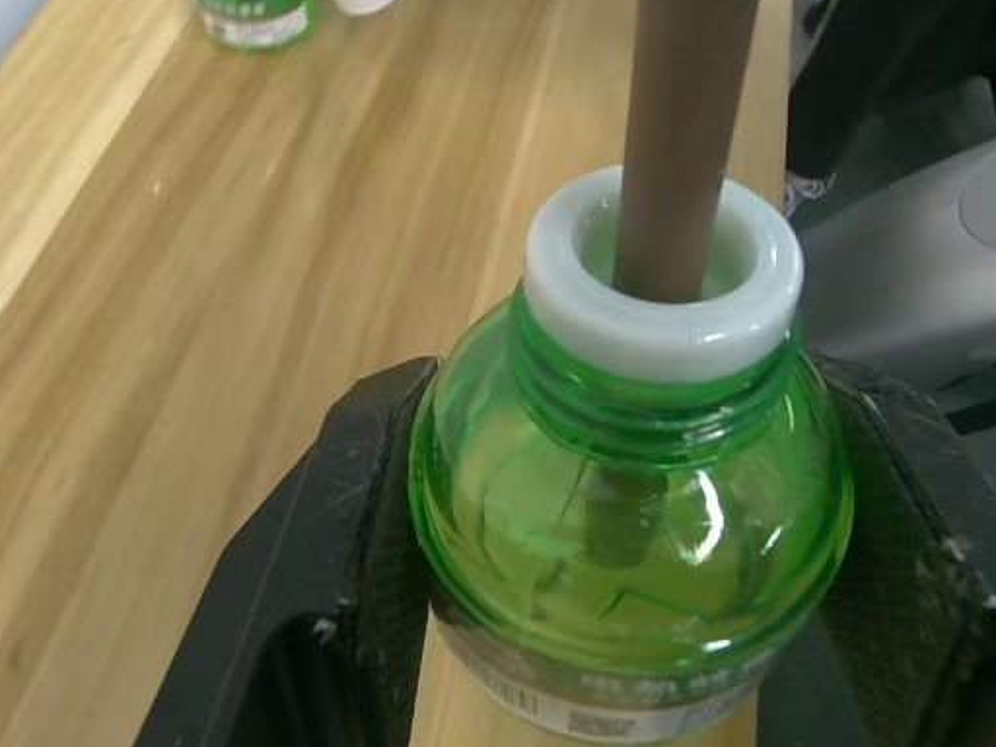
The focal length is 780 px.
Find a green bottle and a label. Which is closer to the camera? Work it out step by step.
Green bottle: pixel (631, 489), depth: about 6.6 cm
Label: pixel (242, 32), depth: about 28.3 cm
Compare the depths: 6.6 < 28.3
Closer: green bottle
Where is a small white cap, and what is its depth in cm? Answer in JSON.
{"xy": [631, 337], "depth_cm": 5.8}
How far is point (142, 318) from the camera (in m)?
0.235
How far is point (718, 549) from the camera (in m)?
0.067
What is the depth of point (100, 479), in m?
0.210
